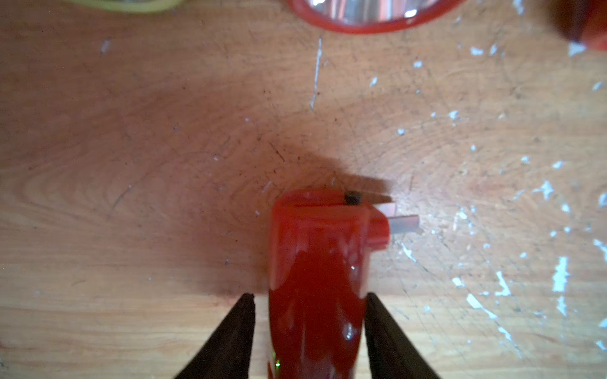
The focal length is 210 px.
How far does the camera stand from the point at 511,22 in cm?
7.3

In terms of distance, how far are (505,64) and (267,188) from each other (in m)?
0.10

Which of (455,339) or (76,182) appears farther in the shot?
(455,339)

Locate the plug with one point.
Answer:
(377, 229)

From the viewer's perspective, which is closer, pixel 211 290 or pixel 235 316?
pixel 235 316

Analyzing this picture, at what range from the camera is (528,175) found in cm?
9.0

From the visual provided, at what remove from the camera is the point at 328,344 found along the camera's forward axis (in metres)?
0.07

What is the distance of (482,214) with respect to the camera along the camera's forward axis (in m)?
0.09

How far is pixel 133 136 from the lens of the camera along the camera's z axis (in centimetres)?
8.3

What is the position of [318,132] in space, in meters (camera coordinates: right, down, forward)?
(0.004, -0.019, 0.083)

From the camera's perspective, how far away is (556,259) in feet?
0.34

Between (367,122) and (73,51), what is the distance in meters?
0.11

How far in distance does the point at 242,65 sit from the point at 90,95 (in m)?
0.06

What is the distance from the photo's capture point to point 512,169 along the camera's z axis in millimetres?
89

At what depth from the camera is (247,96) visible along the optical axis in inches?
3.11

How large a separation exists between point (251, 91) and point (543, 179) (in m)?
0.12

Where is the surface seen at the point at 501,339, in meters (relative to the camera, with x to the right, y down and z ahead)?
(0.107, 0.081, 0.117)

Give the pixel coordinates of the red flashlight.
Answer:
[315,278]
